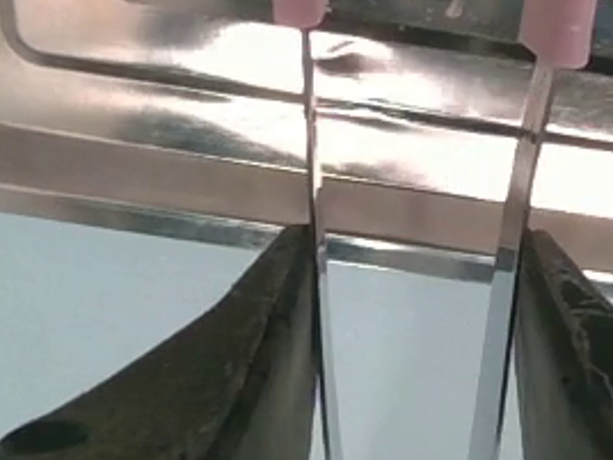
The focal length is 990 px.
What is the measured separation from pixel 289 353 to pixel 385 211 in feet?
0.557

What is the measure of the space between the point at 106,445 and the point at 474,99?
182 millimetres

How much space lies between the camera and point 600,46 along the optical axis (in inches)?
8.81

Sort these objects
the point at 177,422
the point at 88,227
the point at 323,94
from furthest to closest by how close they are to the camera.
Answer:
the point at 88,227 > the point at 323,94 > the point at 177,422

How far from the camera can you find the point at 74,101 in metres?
0.259

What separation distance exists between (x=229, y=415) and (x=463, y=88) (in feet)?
0.557

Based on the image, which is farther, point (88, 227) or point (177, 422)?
point (88, 227)

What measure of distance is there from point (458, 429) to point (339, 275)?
0.076 metres

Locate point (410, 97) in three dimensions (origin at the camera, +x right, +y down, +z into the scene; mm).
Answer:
(26, -33, 241)

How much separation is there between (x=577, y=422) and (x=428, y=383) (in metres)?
0.239

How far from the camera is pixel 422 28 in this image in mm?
228

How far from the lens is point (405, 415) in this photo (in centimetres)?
32.3

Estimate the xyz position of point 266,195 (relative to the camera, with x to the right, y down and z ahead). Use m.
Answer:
(-0.010, -0.010, 0.264)

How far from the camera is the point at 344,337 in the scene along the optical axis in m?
0.303

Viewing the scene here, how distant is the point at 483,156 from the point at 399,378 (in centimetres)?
9.1

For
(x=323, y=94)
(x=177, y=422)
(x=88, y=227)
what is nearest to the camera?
(x=177, y=422)

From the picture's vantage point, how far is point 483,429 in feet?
1.058

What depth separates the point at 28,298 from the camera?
311 mm

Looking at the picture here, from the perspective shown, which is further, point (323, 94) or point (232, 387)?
point (323, 94)

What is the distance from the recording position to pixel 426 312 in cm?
29.1

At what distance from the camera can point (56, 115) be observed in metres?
0.262

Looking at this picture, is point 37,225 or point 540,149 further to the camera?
point 37,225

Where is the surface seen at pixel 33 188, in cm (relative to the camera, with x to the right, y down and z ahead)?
(-6.9, -1.1, 26.6)
